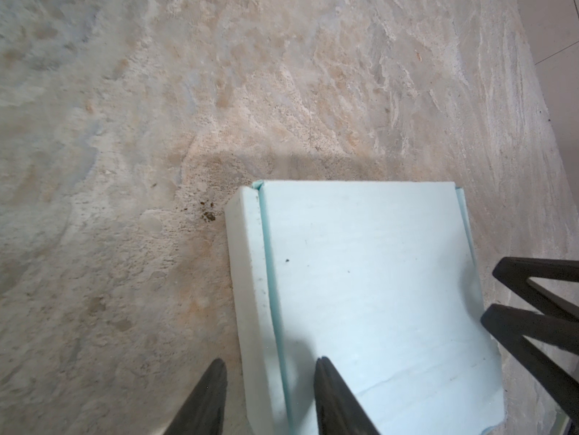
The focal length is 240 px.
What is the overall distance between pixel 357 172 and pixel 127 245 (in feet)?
0.518

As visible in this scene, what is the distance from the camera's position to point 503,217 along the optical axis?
0.308 m

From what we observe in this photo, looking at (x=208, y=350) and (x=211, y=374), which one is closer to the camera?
(x=211, y=374)

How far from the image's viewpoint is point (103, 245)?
0.328 ft

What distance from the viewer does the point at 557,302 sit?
155 mm

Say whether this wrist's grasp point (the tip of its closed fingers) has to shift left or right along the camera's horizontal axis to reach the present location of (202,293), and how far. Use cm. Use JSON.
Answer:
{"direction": "left", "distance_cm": 3.6}

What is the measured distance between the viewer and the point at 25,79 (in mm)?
96

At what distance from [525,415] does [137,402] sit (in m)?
0.377

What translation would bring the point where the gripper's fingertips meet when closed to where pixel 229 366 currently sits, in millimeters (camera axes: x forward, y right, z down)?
(28, -22, 15)

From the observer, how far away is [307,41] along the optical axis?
187mm

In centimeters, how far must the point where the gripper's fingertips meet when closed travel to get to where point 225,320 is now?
4.0

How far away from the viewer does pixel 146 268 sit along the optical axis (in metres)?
0.107

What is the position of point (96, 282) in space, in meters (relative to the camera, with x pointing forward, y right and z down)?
(0.096, -0.083, 0.026)

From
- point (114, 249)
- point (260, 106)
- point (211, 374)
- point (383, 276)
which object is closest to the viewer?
point (211, 374)

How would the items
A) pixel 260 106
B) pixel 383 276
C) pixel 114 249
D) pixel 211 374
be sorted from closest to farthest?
pixel 211 374 < pixel 114 249 < pixel 383 276 < pixel 260 106

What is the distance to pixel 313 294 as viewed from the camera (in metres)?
0.102

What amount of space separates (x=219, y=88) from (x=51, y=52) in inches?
2.94

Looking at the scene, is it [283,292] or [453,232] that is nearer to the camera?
[283,292]

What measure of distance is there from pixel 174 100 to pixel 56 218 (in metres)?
0.076

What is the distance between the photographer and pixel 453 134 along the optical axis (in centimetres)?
27.7

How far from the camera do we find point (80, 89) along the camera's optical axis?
0.106 metres

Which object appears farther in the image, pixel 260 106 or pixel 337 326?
pixel 260 106

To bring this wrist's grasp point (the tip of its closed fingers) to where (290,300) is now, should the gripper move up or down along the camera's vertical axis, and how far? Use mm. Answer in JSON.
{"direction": "up", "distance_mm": 25}

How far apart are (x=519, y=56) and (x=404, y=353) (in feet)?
1.662

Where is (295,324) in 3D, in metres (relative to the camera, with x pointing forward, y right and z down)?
(0.094, 0.002, 0.040)

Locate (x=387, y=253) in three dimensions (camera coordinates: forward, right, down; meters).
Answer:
(0.129, 0.050, 0.018)
